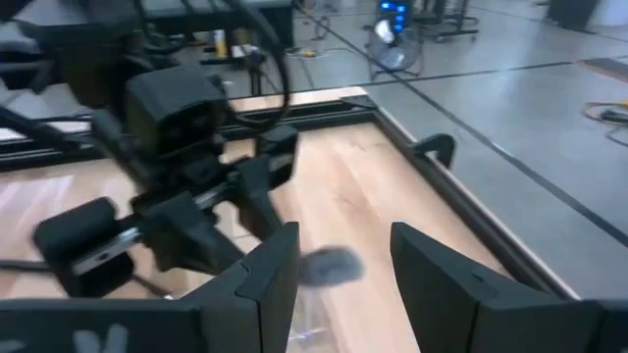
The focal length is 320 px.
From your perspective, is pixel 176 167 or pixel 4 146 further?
pixel 4 146

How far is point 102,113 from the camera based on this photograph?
0.750 feet

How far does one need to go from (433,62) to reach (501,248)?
3.598 m

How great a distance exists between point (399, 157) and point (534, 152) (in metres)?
2.022

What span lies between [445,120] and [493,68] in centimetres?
145.2

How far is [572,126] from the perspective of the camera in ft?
7.616

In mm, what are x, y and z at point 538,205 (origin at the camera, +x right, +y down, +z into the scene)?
(1170, 146, 1652)

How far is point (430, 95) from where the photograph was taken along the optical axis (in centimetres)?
277.1

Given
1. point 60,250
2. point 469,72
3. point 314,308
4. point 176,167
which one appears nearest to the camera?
point 60,250

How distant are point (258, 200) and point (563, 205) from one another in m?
1.971

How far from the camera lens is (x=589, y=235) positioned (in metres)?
1.478

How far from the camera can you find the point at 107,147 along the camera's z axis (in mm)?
229

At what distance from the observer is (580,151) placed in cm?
204.6

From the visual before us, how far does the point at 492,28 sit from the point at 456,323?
5.600m

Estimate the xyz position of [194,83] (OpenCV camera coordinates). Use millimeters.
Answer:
(-71, -56, 188)

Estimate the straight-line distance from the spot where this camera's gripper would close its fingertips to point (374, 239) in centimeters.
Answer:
26.2

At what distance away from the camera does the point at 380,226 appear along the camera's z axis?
0.377 m

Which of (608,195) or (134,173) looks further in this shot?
(608,195)

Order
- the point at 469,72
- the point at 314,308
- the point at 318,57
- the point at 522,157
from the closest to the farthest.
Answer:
the point at 314,308 < the point at 522,157 < the point at 469,72 < the point at 318,57

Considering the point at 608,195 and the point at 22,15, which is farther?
the point at 608,195

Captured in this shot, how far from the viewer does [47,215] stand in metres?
0.394

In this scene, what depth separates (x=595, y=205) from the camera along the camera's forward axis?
164.4 cm

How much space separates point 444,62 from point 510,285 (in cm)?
390.1

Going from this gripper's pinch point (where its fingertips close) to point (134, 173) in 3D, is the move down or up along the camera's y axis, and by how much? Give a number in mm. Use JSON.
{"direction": "up", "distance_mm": 22}

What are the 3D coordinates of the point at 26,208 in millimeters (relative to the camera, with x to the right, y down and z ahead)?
(-372, 40, 405)

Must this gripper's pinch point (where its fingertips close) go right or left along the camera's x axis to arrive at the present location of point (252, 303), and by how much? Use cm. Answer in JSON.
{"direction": "left", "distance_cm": 2.2}

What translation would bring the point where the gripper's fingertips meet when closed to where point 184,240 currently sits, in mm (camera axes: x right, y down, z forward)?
(-86, 18, 75)
